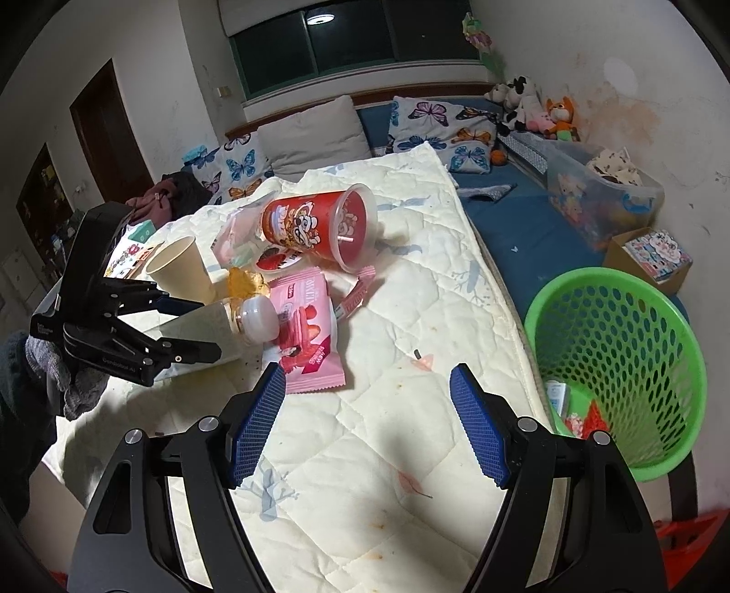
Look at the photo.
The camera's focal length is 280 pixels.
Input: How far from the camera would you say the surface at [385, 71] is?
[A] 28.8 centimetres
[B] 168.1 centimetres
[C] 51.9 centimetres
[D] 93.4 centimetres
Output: [B] 168.1 centimetres
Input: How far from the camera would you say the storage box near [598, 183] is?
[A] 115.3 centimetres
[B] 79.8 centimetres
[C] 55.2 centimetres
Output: [C] 55.2 centimetres
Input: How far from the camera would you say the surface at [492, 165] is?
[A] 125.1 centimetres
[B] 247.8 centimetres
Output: [A] 125.1 centimetres
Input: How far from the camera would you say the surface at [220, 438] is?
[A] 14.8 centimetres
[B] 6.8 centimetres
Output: [B] 6.8 centimetres
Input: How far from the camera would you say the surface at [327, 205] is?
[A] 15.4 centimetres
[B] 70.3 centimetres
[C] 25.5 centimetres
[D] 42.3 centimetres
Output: [C] 25.5 centimetres
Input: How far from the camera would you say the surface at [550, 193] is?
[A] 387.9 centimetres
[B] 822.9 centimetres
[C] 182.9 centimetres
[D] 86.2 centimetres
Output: [D] 86.2 centimetres
